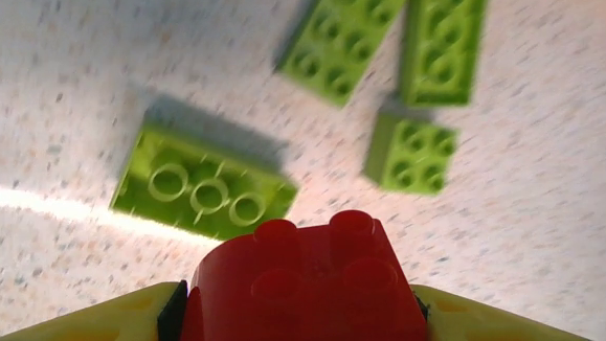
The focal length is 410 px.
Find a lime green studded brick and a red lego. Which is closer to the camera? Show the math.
Lime green studded brick: pixel (336, 41), depth: about 15.9 cm
Red lego: pixel (304, 318), depth: about 7.2 cm
Compare the depths: 7.2 < 15.9
Answer: red lego
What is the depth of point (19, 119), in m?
0.146
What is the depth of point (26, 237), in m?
0.158
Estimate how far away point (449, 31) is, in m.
0.174
